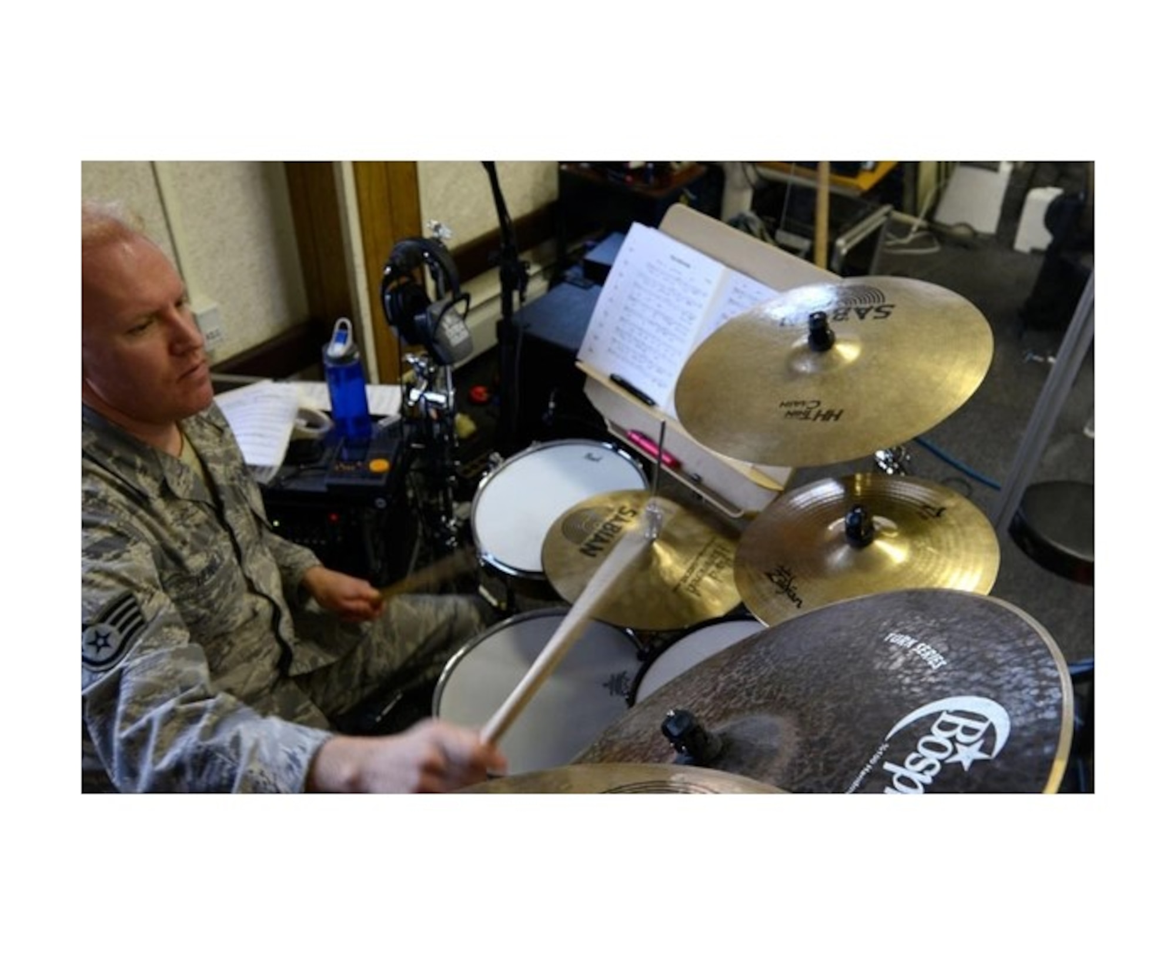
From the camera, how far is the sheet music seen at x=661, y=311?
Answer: 207 cm
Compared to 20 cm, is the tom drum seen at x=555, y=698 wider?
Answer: Yes
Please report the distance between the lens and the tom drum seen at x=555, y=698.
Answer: 171 cm
